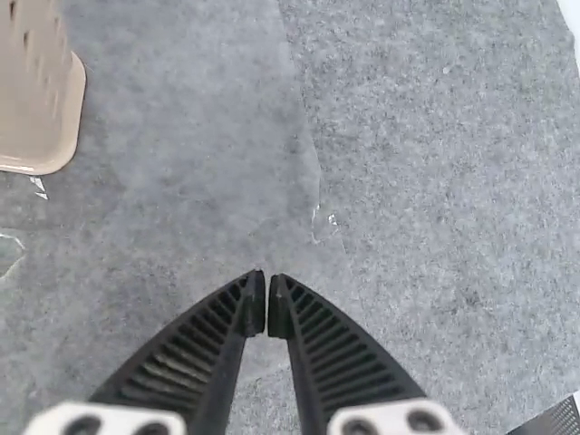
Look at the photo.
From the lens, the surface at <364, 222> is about 27.9 centimeters away.
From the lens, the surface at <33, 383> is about 20.1 centimeters away.
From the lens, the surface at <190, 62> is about 25.4 centimeters away.
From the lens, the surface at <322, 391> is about 8.4 centimeters away.
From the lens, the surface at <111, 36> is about 24.0 centimeters away.
